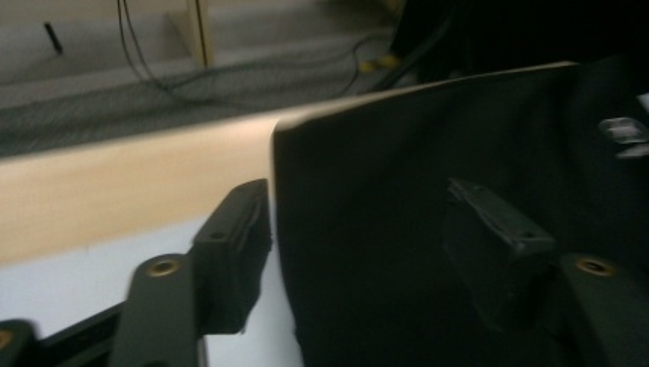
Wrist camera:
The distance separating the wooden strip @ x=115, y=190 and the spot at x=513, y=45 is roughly 121.4 cm.
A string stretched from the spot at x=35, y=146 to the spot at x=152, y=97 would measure 37.6 cm.
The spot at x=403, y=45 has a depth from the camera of 137.3 cm.
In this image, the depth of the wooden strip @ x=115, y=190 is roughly 24.5 cm.
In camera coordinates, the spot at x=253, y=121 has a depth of 31.1 cm.
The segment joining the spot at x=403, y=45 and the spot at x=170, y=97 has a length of 94.0 cm.
